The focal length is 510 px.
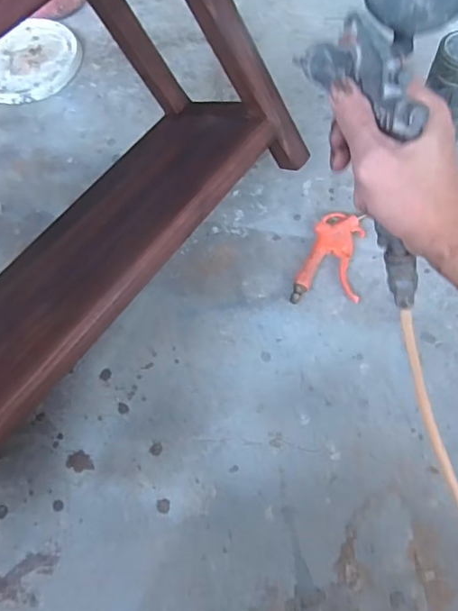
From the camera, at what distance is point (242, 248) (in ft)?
2.40

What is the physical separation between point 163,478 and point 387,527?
260 mm

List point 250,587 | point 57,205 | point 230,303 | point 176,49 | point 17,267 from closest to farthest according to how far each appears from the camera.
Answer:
point 250,587 < point 17,267 < point 230,303 < point 57,205 < point 176,49

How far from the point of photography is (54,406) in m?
0.66

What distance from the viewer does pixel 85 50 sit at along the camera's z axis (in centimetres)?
89.2

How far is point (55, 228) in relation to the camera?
2.140 ft

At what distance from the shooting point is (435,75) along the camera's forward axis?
601mm

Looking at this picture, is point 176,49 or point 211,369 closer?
point 211,369

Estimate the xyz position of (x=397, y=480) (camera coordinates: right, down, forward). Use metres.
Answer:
(0.193, 0.200, 0.592)

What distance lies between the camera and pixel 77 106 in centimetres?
84.6

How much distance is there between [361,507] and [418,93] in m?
0.45

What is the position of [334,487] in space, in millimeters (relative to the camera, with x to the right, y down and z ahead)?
(121, 208, 595)

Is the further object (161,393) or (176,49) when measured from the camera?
(176,49)

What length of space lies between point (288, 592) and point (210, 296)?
1.179ft

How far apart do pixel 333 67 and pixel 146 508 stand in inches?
19.94

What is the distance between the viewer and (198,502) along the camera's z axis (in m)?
0.60

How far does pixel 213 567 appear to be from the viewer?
57.5 cm

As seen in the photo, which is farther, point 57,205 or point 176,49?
point 176,49

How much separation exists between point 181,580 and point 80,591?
0.11m

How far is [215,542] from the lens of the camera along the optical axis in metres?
0.59

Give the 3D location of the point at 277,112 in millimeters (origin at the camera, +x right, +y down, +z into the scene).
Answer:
(59, -237, 605)

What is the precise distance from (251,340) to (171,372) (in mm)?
112

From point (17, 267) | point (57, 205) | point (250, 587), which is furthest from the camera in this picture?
point (57, 205)
